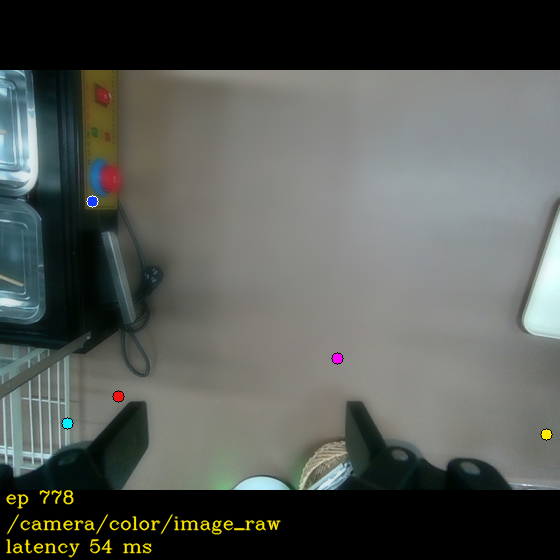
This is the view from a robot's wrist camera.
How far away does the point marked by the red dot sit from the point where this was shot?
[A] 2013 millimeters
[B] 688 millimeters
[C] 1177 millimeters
[B]
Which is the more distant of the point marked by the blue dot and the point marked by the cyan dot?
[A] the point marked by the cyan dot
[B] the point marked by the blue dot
[A]
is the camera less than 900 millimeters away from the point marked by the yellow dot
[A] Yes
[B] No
[A]
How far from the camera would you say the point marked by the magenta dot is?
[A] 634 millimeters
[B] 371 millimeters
[A]
